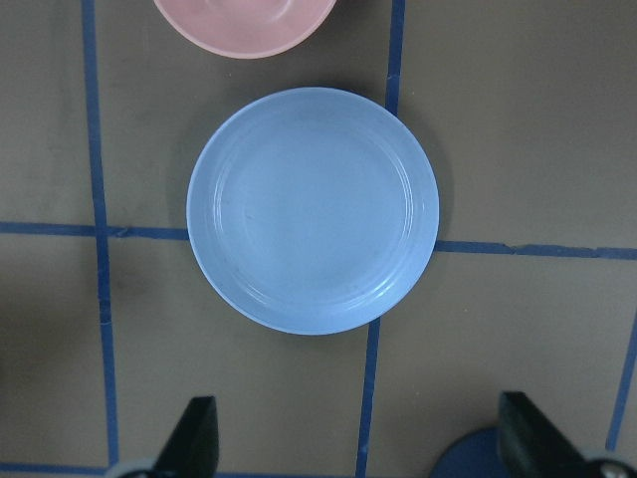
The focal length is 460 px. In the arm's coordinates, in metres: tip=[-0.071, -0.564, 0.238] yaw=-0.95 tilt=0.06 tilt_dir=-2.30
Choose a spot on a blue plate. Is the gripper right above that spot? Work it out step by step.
Blue plate: at (313, 206)
Where the gripper would land: (331, 260)
Gap right in the picture ≈ -0.015 m
Gap up in the picture ≈ 0.048 m
Picture right, in the arm's axes = (cos(yaw), sin(yaw)) = (cos(-0.95), sin(-0.95)) = (0.582, -0.813)
Picture up, in the arm's axes = (-sin(yaw), cos(yaw)) = (0.813, 0.582)
Move = gap right · picture right + gap up · picture up = -0.015 · (0.582, -0.813) + 0.048 · (0.813, 0.582) = (0.030, 0.040) m
Target = tip + move = (-0.071, -0.564) + (0.030, 0.040) = (-0.041, -0.524) m
Length of the move = √(0.030² + 0.040²) = 0.050 m
Lined up (within 0.02 m)? 0.050 ≥ 0.02, so no
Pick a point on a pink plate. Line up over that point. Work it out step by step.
Pink plate: at (235, 29)
Where the gripper would land: (331, 260)
Gap right in the picture ≈ -0.068 m
Gap up in the picture ≈ 0.181 m
Picture right, in the arm's axes = (cos(yaw), sin(yaw)) = (cos(-0.95), sin(-0.95)) = (0.582, -0.813)
Picture up, in the arm's axes = (-sin(yaw), cos(yaw)) = (0.813, 0.582)
Move = gap right · picture right + gap up · picture up = -0.068 · (0.582, -0.813) + 0.181 · (0.813, 0.582) = (0.108, 0.161) m
Target = tip + move = (-0.071, -0.564) + (0.108, 0.161) = (0.037, -0.403) m
Length of the move = √(0.108² + 0.161²) = 0.194 m
Lined up before moving (within 0.02 m)? 0.194 ≥ 0.02, so no
